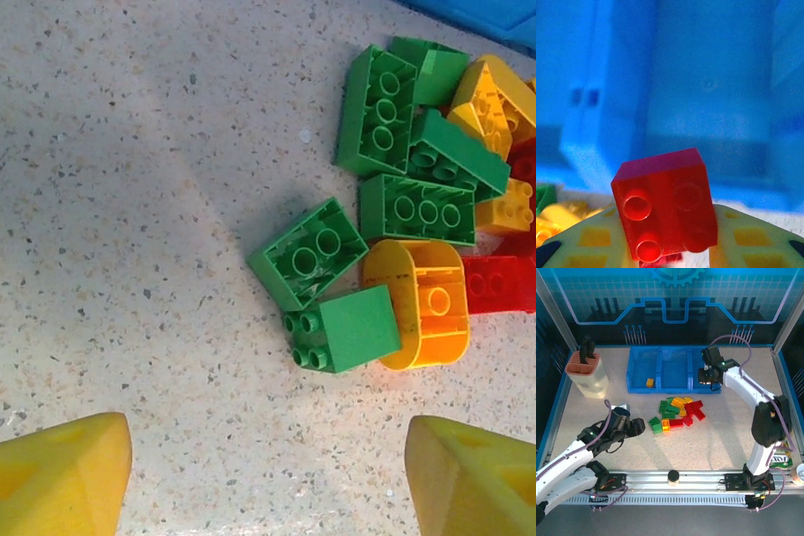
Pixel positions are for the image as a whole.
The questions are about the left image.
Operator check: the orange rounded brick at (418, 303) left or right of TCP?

right

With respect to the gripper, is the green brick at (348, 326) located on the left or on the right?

right

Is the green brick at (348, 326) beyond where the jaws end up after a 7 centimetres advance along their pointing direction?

yes

